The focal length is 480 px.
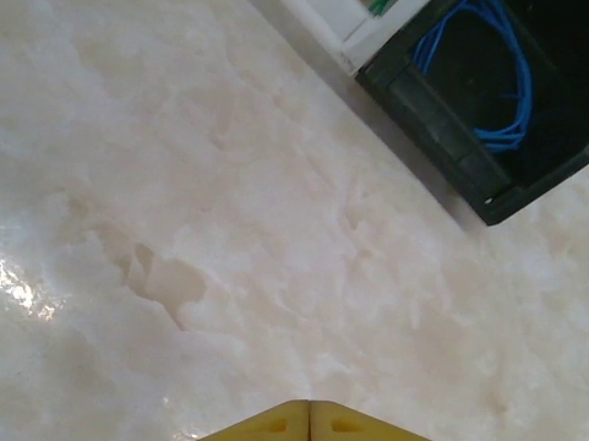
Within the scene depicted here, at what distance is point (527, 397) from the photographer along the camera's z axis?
0.30 meters

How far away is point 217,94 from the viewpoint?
263 millimetres

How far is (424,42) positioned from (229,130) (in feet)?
0.42

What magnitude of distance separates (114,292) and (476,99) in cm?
26.1

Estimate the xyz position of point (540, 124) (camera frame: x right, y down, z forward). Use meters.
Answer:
(0.163, -0.064, 0.315)

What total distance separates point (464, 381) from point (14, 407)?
240 millimetres

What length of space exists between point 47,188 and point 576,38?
35.8 centimetres

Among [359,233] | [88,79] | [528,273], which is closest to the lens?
[88,79]

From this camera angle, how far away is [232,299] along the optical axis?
0.24m

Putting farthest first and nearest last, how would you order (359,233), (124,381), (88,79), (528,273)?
(528,273)
(359,233)
(88,79)
(124,381)

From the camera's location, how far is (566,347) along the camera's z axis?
32.5cm

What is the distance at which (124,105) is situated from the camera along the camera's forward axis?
0.24 meters

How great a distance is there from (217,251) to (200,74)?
96 mm

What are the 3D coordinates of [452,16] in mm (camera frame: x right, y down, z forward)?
(109, -140, 334)

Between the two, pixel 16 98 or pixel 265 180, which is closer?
pixel 16 98

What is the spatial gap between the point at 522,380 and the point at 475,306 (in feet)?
0.20

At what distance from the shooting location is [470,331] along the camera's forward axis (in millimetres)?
296

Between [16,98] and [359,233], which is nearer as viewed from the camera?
[16,98]

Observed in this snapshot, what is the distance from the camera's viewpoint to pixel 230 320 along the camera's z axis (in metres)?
0.24

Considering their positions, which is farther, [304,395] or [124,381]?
[304,395]

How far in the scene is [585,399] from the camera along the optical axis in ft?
1.06

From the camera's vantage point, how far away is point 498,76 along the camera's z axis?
0.34m

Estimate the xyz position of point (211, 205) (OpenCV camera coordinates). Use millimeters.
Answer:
(-43, -8, 250)
